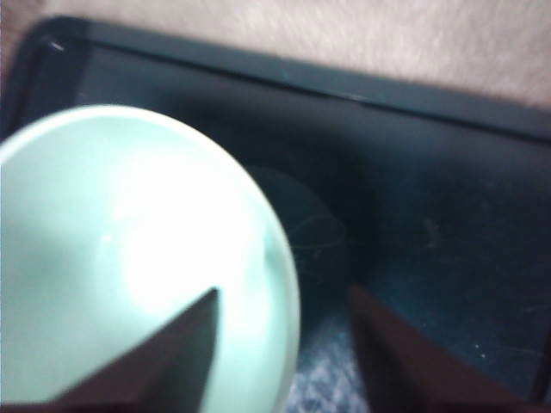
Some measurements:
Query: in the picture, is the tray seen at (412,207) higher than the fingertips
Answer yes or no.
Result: Yes
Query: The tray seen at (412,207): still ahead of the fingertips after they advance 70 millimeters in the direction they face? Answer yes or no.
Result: No
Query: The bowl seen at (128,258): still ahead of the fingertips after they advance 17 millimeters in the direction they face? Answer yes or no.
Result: Yes
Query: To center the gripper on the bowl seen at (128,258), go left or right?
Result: Left
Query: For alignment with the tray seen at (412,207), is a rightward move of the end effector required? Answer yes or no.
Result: Yes
